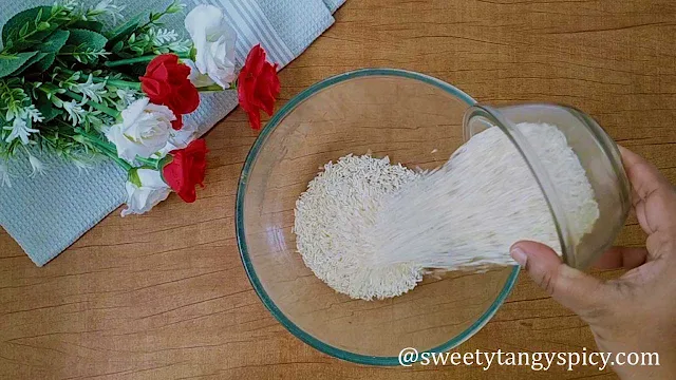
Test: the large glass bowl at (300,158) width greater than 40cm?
No.
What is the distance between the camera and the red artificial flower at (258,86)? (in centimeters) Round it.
71cm.
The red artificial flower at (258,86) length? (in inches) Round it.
2in.
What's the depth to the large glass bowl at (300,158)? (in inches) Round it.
31in.
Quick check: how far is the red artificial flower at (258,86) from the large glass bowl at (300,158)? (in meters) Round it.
0.10m.
